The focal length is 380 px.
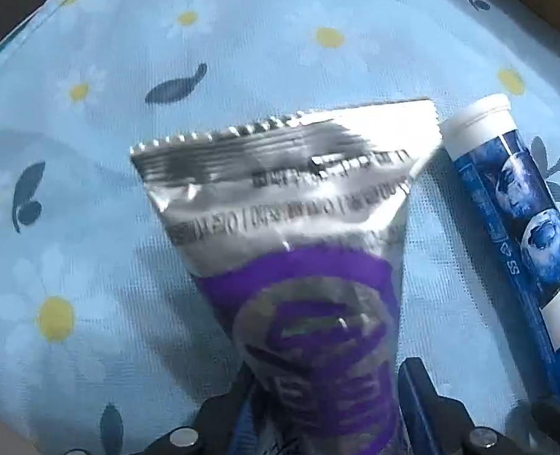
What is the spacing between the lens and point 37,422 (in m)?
0.109

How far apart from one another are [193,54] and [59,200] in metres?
0.077

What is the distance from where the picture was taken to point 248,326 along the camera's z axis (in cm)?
7.2

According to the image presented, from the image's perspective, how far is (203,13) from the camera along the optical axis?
0.473 ft

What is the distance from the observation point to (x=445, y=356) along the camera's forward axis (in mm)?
120

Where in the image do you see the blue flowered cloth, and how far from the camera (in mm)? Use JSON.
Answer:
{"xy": [268, 35], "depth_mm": 143}

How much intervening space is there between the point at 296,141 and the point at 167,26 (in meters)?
0.114

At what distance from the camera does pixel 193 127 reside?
13.3 cm

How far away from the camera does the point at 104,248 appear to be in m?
0.124

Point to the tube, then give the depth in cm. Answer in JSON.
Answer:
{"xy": [534, 257], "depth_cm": 10.5}

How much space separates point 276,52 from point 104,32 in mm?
80

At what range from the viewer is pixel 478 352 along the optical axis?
12.1 cm

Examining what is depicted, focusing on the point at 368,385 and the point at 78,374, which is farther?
the point at 78,374

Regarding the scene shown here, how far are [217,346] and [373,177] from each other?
0.258 ft

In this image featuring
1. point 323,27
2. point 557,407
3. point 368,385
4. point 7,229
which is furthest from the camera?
point 323,27

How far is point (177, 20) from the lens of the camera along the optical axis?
143mm

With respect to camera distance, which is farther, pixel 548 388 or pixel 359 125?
pixel 548 388

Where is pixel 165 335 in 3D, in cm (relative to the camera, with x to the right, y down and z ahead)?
(-3.9, 3.5, 11.8)

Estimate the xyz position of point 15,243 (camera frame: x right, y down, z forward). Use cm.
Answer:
(-10.6, 0.3, 12.3)
